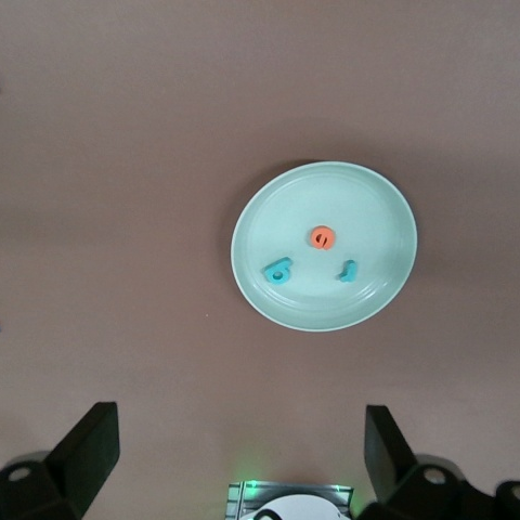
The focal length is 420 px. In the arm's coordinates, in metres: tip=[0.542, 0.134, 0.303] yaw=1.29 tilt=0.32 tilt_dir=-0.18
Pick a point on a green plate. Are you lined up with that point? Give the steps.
Green plate: at (300, 293)
Spot straight below the gripper: (250, 204)
Error right in the image ~ 0.055 m
Error up in the image ~ -0.116 m
Image right, in the arm's axes = (cos(yaw), sin(yaw)) = (cos(1.29), sin(1.29)) = (0.277, 0.961)
Image up, in the arm's axes = (-sin(yaw), cos(yaw)) = (-0.961, 0.277)
Move = error right * image right + error up * image up = 0.055 * (0.277, 0.961) + (-0.116) * (-0.961, 0.277) = (0.127, 0.021) m
Target = tip + move = (0.542, 0.134) + (0.127, 0.021) = (0.669, 0.155) m
Distance to move = sqrt(0.127**2 + 0.021**2) = 0.129 m
Lined up (within 0.02 m)? 0.129 >= 0.02, so no
